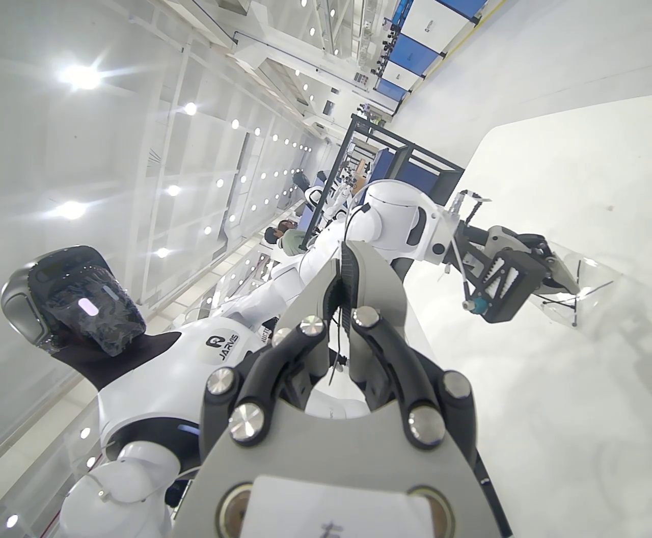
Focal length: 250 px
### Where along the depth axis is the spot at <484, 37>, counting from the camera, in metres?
2.703 metres

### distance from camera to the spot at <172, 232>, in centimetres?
481.9 centimetres

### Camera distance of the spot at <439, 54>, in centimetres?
392.9 centimetres

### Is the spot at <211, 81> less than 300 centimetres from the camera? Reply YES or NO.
NO

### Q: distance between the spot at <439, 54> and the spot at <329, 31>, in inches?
100.7 inches

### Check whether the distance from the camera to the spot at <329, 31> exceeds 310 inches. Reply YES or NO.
NO

